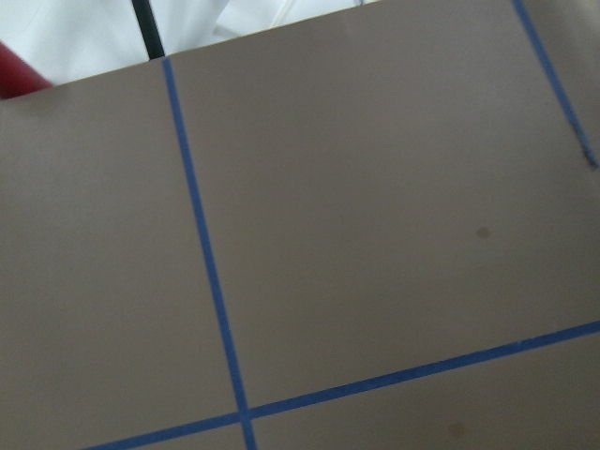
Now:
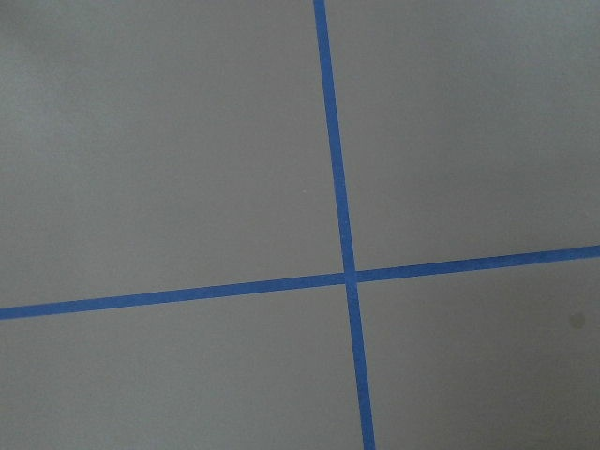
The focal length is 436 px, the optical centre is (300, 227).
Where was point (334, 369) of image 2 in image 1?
out of view
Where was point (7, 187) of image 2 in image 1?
out of view
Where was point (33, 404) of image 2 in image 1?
out of view
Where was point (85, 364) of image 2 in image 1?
out of view
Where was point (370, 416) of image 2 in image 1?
out of view
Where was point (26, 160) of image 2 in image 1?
out of view
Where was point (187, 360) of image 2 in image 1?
out of view
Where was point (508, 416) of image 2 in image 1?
out of view
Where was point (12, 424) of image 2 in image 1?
out of view
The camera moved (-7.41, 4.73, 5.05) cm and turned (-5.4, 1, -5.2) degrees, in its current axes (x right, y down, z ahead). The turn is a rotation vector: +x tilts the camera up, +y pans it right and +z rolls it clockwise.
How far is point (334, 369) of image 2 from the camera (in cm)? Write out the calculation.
Match in image 1: out of view, so can't triangulate
Estimated depth ≈ 37.7 cm
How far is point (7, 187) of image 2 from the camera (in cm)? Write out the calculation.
Match in image 1: out of view, so can't triangulate
Estimated depth ≈ 39.5 cm
